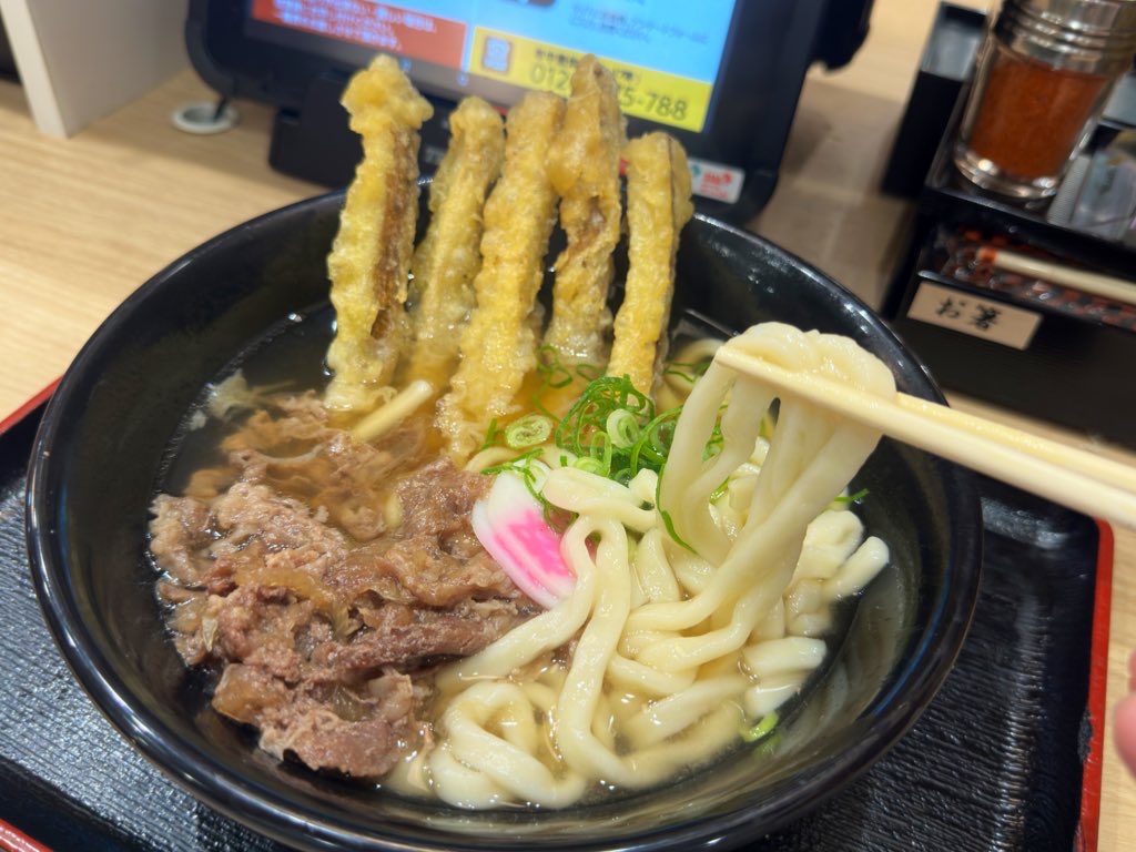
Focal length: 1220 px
<question>Could you tell me the width of the sliced beef located at (328, 582)?</question>
<answer>about 9 centimetres</answer>
<question>Would the fried tempura coating located at (506, 280) go between two walls 3 centimetres apart? (Y/N)</question>
<answer>Y</answer>
<question>Compute the real length of the fried tempura coating located at (506, 280).</question>
<answer>about 11 centimetres</answer>
<question>Tell me which of the sliced beef located at (328, 582) and the fried tempura coating located at (506, 280) sits nearer to the lens.</question>
<answer>the sliced beef</answer>
